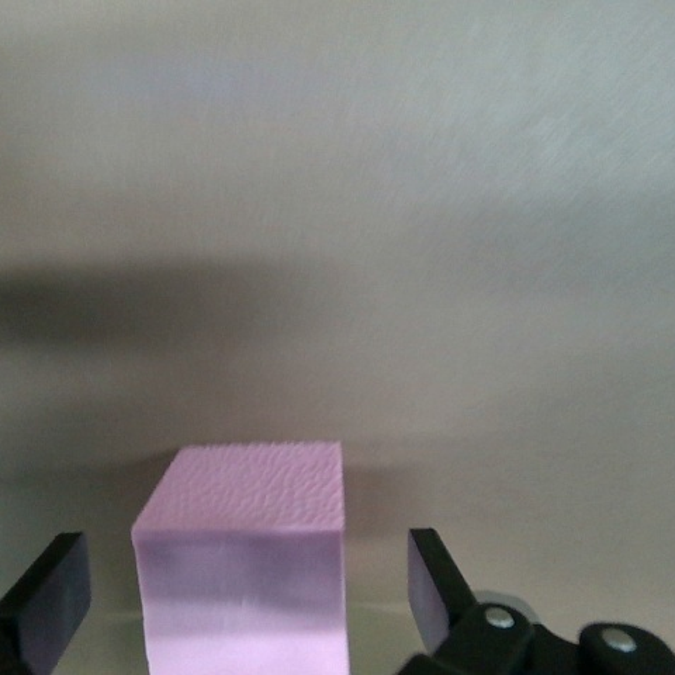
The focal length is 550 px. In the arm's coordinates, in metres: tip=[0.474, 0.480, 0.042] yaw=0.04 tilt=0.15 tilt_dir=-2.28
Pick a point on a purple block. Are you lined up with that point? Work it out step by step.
Purple block: pixel (236, 533)
Going straight down, the gripper lands at: (250, 537)
Gap right in the image ≈ 0.001 m
Gap up in the image ≈ 0.015 m
Image right, in the arm's axes = (cos(yaw), sin(yaw)) = (cos(0.04), sin(0.04)) = (0.999, 0.040)
Image up, in the arm's axes = (-sin(yaw), cos(yaw)) = (-0.040, 0.999)
Move = gap right · image right + gap up · image up = 0.001 · (0.999, 0.040) + 0.015 · (-0.040, 0.999) = (0.000, 0.015) m
New position = tip + move = (0.474, 0.480) + (0.000, 0.015) = (0.474, 0.495) m
Length of the move = √(0.000² + 0.015²) = 0.015 m
Lined up (within 0.02 m)? 0.015 < 0.02, so yes
